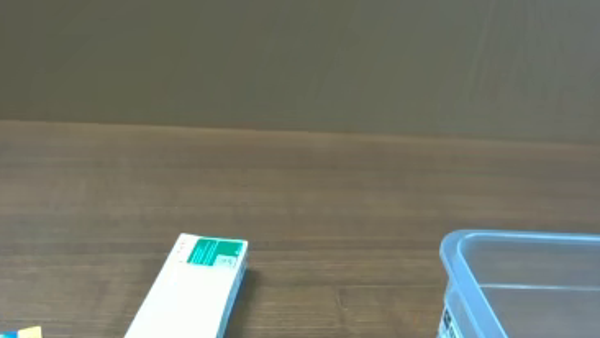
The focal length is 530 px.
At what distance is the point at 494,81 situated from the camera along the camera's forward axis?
624mm

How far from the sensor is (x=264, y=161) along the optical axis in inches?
21.83

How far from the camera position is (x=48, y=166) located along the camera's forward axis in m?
0.501

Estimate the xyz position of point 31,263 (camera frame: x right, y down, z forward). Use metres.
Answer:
(-0.196, 0.069, 0.372)

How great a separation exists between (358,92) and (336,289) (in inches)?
11.43

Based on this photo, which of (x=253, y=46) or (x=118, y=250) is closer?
(x=118, y=250)

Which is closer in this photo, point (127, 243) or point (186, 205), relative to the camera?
point (127, 243)

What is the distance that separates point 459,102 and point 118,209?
402 millimetres

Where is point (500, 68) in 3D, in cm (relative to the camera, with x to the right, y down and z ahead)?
(22.3, -11.2, 61.8)

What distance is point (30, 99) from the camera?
0.580 m

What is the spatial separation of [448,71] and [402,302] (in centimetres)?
32.3

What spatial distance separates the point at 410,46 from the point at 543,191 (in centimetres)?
20.3

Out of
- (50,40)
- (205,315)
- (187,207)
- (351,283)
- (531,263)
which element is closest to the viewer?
(531,263)

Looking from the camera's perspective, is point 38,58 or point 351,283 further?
point 38,58

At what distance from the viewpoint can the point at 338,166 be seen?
1.833 feet

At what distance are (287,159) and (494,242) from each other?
1.027 feet

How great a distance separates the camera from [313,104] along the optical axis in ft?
2.020

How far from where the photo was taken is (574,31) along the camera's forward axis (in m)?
0.605

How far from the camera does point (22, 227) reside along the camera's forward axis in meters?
0.410

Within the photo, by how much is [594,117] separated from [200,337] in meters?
0.566

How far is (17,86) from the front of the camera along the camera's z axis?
571mm

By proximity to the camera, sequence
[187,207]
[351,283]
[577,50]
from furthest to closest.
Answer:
[577,50] > [187,207] > [351,283]

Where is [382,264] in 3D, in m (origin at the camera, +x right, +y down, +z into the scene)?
(0.063, 0.074, 0.415)
